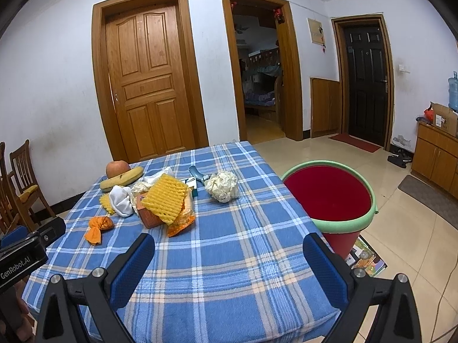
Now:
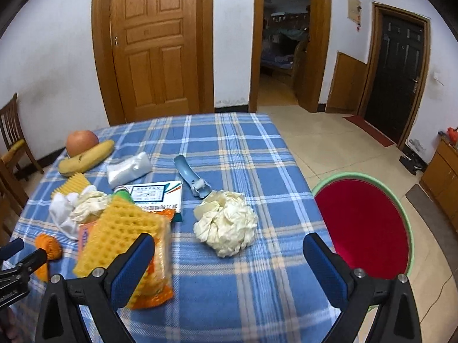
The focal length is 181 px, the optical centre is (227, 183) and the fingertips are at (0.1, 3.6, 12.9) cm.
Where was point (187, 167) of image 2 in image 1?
[197, 172]
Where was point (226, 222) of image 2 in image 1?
[220, 179]
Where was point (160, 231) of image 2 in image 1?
[187, 192]
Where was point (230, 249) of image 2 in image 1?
[225, 193]
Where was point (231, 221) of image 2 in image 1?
[223, 178]
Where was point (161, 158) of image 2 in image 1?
[179, 172]
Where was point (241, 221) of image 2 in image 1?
[228, 178]
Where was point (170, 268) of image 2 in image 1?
[193, 212]
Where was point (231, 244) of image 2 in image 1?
[225, 189]
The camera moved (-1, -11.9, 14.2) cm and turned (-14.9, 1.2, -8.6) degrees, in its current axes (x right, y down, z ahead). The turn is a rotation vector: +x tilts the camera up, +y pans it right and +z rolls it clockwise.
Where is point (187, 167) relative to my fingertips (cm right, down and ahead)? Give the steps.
In image 1: (197, 172)
Lens distortion: small
With the camera's turn undone = (197, 172) rotated by (14.9, -1.2, 8.6) degrees = (197, 118)
Parallax in y = 118 − 167 = -49 px
Pixels from centre = 118 − 183 = -65 px
Depth = (focal length × move down − pixels from centre × move ahead) ÷ parallax = (181 × (-11.9) − (-65) × 14.2) ÷ (-49) = (-2153.9 − (-923)) ÷ (-49) = -1230.9 ÷ (-49) = 25.1 cm
Right of the camera ≈ -5.8 cm
Down from the camera ≈ -2.3 cm
From the fingertips = (right, down, depth) − fingertips = (-5.8, -2.3, 25.1) − (0.1, 3.6, 12.9) = (-5.9, -5.9, 12.2) cm
Between the fingers? no
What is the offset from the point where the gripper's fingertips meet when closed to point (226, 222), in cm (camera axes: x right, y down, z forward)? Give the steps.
In image 1: (220, 179)
Lens distortion: small
With the camera's turn undone = (220, 179) rotated by (14.9, -1.2, 8.6) degrees = (220, 129)
Parallax in y = 129 − 222 = -93 px
Pixels from centre = 129 − 183 = -54 px
Depth = (focal length × move down − pixels from centre × move ahead) ÷ parallax = (181 × (-11.9) − (-54) × 14.2) ÷ (-93) = (-2153.9 − (-766.8)) ÷ (-93) = -1387.1 ÷ (-93) = 14.9 cm
Right of the camera = (x − centre x) × depth ÷ focal length = (226 − 227) × 14.9 ÷ 181 = -0.1 cm
Down from the camera = (y − centre y) × depth ÷ focal length = (222 − 183) × 14.9 ÷ 181 = 3.2 cm
From the fingertips = (right, down, depth) − fingertips = (-0.1, 3.2, 14.9) − (0.1, 3.6, 12.9) = (-0.2, -0.4, 2.0) cm
Between the fingers? no
